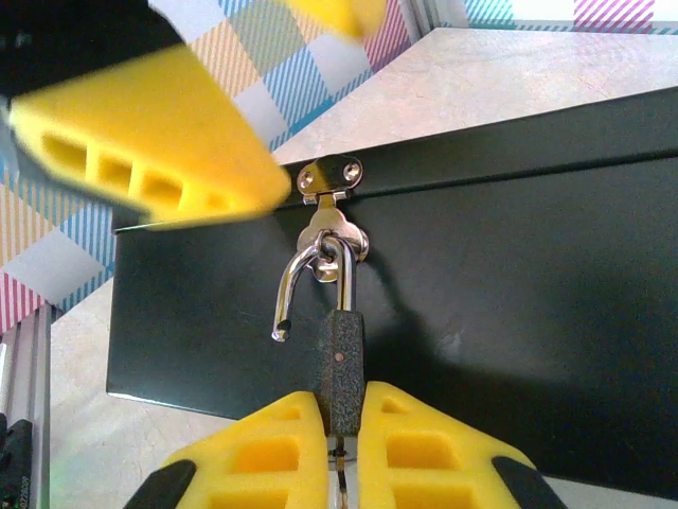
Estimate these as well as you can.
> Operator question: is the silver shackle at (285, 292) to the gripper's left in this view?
yes
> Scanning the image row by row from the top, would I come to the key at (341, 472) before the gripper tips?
No.
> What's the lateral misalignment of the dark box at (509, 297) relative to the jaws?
1.6 in to the right, more or less.
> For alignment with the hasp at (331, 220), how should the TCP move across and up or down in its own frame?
In the end effector's frame, pointing the fingers straight at the hasp at (331, 220) calls for a shift of 0.1 in to the left and 1.1 in up.
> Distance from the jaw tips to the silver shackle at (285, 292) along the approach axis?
Something like 1.2 in.
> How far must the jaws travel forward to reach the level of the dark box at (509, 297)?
0.7 in or so.
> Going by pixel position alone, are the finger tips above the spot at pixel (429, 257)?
No.
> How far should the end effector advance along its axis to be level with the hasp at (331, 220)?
Something like 1.9 in.
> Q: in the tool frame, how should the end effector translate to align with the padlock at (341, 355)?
0.0 in to the right and 0.5 in up, then it's aligned.
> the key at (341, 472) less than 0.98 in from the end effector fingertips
yes
